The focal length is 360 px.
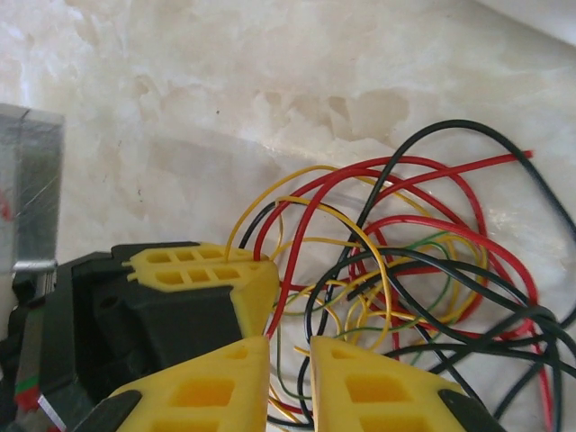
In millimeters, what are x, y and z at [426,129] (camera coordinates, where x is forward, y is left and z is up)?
(160, -63, 41)

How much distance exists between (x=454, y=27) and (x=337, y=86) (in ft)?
0.18

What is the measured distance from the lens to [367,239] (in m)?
0.15

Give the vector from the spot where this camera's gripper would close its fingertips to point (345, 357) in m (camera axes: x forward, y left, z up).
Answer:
(-0.017, -0.012, 0.006)

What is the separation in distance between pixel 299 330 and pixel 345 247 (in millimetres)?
56

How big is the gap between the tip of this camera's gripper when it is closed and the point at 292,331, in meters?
0.11

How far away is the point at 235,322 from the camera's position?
0.440 feet

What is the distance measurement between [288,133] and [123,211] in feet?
0.43

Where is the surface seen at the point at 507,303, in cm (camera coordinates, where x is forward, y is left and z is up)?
(13.3, -8.3, -3.2)

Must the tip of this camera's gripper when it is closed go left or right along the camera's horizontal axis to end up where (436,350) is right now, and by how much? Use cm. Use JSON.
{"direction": "right", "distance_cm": 6.6}

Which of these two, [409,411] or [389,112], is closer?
[409,411]

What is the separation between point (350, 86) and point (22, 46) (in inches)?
10.45

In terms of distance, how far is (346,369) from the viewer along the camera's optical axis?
2.81 inches

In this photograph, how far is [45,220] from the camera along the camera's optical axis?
0.322ft

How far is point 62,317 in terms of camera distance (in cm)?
10.8

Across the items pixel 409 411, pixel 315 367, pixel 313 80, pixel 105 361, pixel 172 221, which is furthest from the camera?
pixel 172 221

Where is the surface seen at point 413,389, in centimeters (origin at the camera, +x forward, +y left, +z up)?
(6.4, -2.3, -3.1)

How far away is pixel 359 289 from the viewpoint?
172 millimetres

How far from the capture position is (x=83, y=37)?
0.24 meters

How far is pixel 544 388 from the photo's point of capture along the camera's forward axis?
0.491 ft

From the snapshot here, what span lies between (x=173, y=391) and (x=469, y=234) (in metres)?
0.13

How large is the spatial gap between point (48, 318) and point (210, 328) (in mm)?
51

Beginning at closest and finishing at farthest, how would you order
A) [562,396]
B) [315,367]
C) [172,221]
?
[315,367] → [562,396] → [172,221]

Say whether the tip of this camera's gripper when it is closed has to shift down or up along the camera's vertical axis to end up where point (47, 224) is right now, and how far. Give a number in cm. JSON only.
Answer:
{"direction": "up", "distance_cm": 3.4}

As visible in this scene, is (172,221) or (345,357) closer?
(345,357)

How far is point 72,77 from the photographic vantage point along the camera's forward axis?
0.829ft
